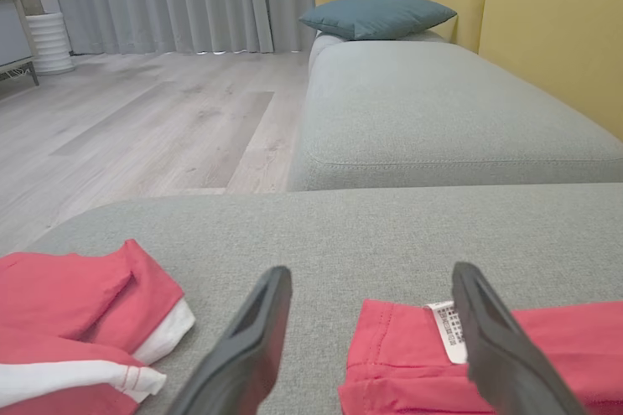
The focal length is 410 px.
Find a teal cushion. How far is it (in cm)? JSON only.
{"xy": [386, 15], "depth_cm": 154.5}
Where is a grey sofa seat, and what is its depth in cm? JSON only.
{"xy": [573, 243], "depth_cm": 33.0}
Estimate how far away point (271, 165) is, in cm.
142.8
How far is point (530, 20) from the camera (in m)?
1.10
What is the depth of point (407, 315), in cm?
23.5
